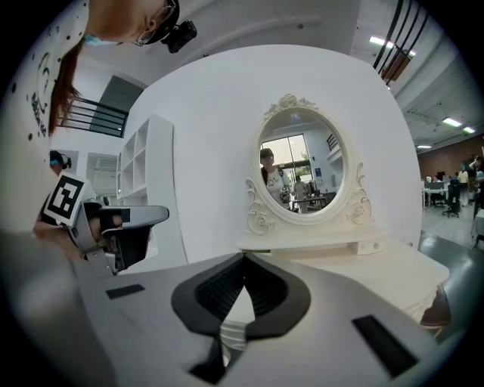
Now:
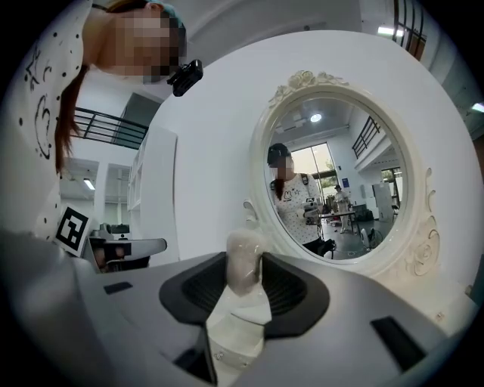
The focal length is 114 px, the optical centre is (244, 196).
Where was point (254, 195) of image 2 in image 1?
[253, 176]
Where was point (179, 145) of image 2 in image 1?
[177, 134]
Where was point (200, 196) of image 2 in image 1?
[204, 179]
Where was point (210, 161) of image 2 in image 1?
[214, 151]
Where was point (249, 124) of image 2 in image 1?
[247, 127]
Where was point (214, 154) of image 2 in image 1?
[217, 146]
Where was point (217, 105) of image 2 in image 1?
[218, 105]
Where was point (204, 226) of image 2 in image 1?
[209, 202]
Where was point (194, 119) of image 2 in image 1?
[194, 112]
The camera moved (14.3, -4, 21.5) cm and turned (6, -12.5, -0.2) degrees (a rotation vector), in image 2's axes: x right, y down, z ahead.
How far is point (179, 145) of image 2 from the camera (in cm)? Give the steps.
In image 1: (177, 134)
Lens distortion: too large to triangulate
Depth by eye ≈ 82.8 cm
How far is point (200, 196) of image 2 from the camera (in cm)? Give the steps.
In image 1: (204, 179)
Lens distortion: small
Corrected for the turn = (204, 179) rotated by (-6, 12.5, 0.2) degrees = (231, 192)
Disparity in x = 231 − 200 = 31 px
Pixels from centre = 231 − 244 = -13 px
Depth = (focal length × move right − pixels from centre × move ahead) ÷ disparity = (114 × 14.3 − (-13) × 21.5) ÷ 31 = (1630.2 − (-279.5)) ÷ 31 = 1909.7 ÷ 31 = 61.6 cm
